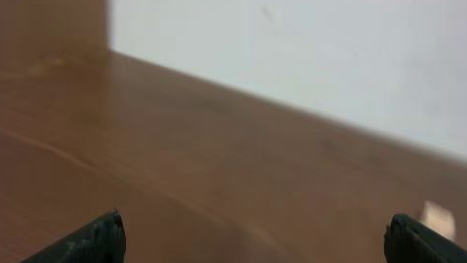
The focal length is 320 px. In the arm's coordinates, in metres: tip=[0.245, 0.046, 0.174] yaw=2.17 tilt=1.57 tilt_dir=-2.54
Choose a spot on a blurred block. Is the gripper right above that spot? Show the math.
Blurred block: at (439, 220)
Going straight down, the gripper lands: below the image
Offset right in the image ≈ 0.244 m
Offset up in the image ≈ 0.201 m
Image right, in the arm's axes = (cos(yaw), sin(yaw)) = (cos(2.17), sin(2.17)) = (-0.564, 0.826)
Image up, in the arm's axes = (-sin(yaw), cos(yaw)) = (-0.826, -0.564)
Move = offset right * image right + offset up * image up = 0.244 * (-0.564, 0.826) + 0.201 * (-0.826, -0.564) = (-0.304, 0.088) m
Target = tip + move = (0.245, 0.046) + (-0.304, 0.088) = (-0.059, 0.134) m
Distance to move = sqrt((-0.304)^2 + 0.088^2) = 0.316 m
Lined up (within 0.02 m)? 0.316 >= 0.02, so no
